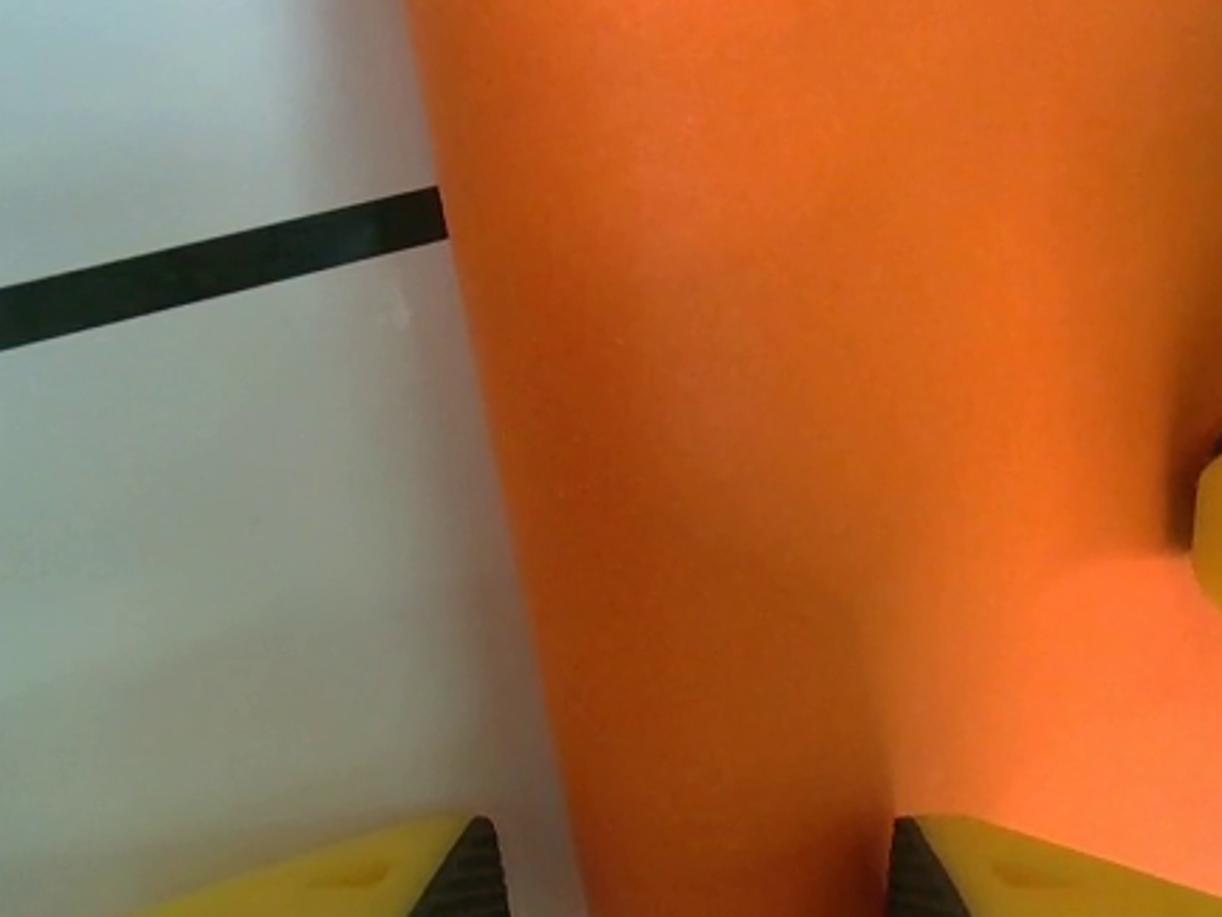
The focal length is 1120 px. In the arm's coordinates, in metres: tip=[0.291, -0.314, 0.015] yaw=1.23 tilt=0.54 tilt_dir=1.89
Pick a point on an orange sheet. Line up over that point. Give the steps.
Orange sheet: pixel (839, 86)
Where the gripper would land: (686, 858)
Gap right in the picture ≈ 0.013 m
Gap up in the picture ≈ 0.064 m
Picture right, in the arm's axes = (cos(yaw), sin(yaw)) = (cos(1.23), sin(1.23)) = (0.334, 0.942)
Picture up, in the arm's axes = (-sin(yaw), cos(yaw)) = (-0.942, 0.334)
Move = gap right × picture right + gap up × picture up = 0.013 × (0.334, 0.942) + 0.064 × (-0.942, 0.334) = (-0.056, 0.034) m
New position = tip + move = (0.291, -0.314) + (-0.056, 0.034) = (0.235, -0.280) m
Distance to move = √((-0.056)² + 0.034²) = 0.066 m
Lined up already (within 0.02 m)? 0.066 ≥ 0.02, so no
